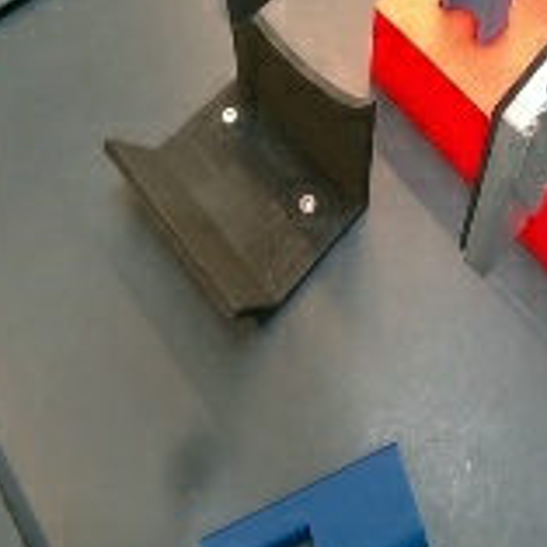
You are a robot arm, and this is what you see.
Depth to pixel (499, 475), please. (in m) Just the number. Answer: 0.272
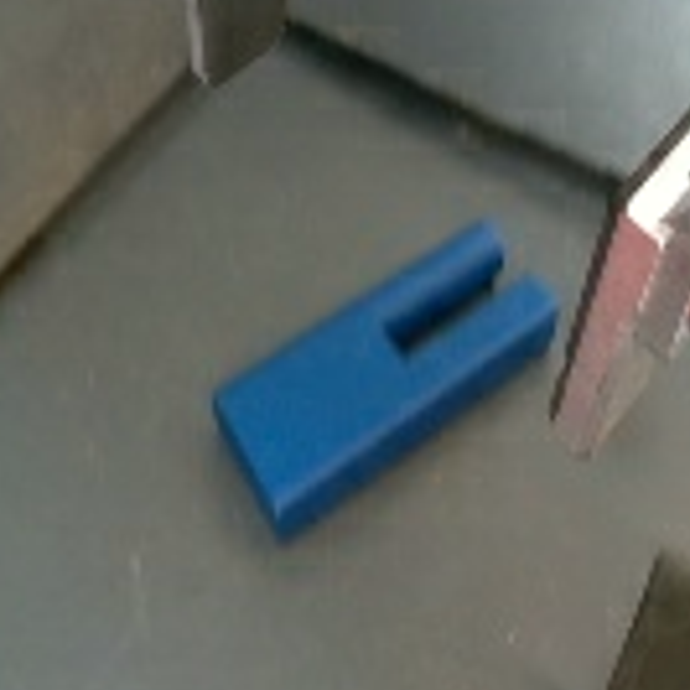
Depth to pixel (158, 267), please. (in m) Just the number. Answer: 0.273
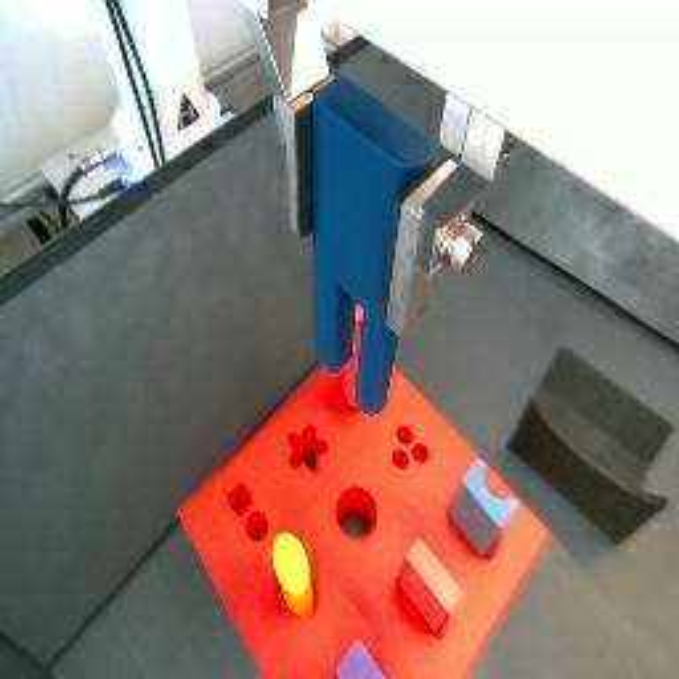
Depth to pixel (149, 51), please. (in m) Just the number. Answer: 0.492
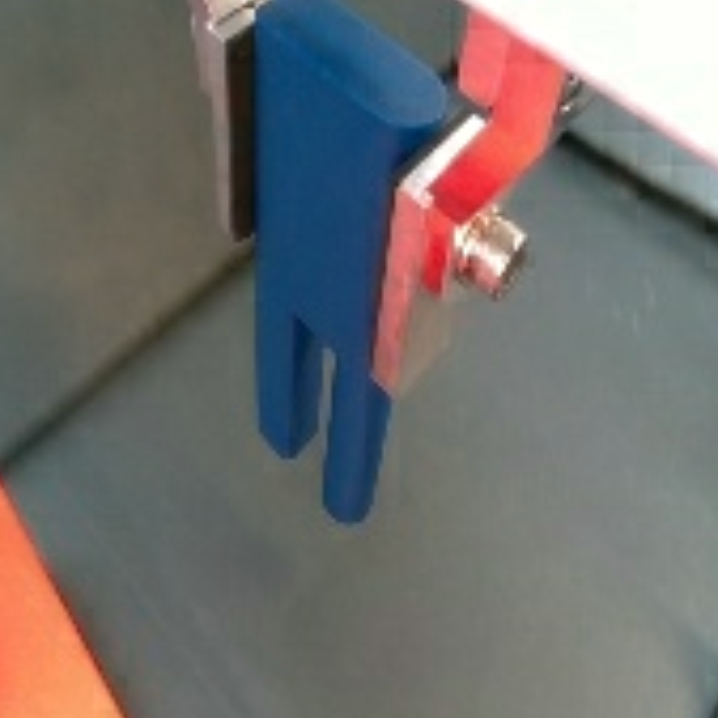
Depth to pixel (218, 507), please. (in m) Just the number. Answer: 0.224
